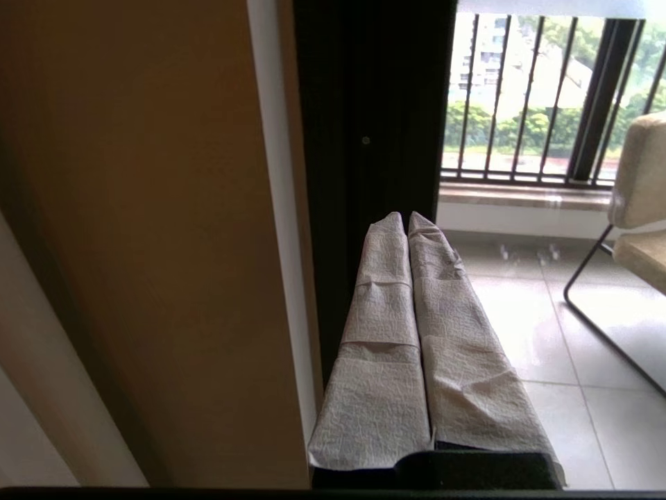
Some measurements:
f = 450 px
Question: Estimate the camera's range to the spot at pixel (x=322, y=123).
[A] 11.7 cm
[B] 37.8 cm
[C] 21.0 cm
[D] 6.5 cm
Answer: [B] 37.8 cm

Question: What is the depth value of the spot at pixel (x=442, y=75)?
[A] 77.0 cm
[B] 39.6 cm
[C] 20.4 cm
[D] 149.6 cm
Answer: [B] 39.6 cm

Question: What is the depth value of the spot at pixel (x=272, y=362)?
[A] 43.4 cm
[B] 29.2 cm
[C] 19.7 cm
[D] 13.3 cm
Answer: [A] 43.4 cm

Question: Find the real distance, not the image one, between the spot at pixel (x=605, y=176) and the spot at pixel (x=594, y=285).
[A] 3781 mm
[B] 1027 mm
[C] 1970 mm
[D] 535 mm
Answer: [D] 535 mm

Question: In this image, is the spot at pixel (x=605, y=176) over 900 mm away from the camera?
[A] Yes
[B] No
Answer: [A] Yes

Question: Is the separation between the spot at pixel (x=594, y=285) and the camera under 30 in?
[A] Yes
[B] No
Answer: [B] No

